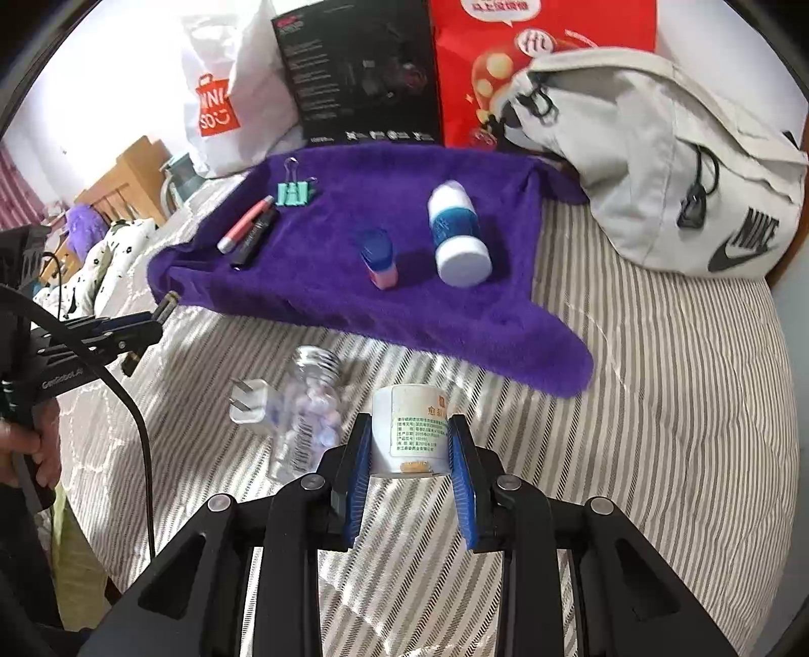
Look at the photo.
1. Viewed from the camera, which direction does the white pill bottle @ x=410, y=429 move if it trades places with the white plug adapter: right or left?
[1] left
[2] right
1
2. Starting at the white plug adapter in the picture, which horizontal direction leads away from the white pill bottle @ x=410, y=429, left or right?
[1] right
[2] left
2
